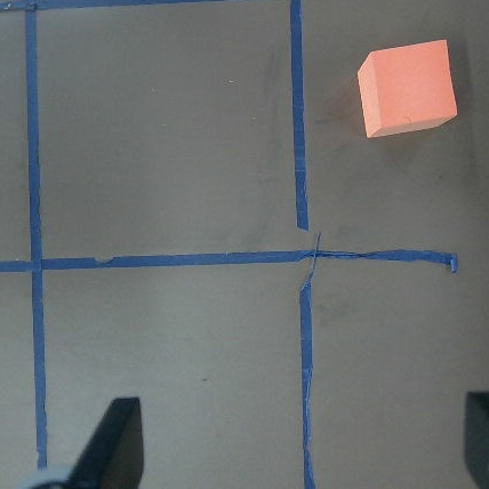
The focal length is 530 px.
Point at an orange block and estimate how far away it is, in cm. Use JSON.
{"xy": [407, 89], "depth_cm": 40.7}
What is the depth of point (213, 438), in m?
0.47
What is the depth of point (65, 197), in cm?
47.7
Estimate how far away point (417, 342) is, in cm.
46.4
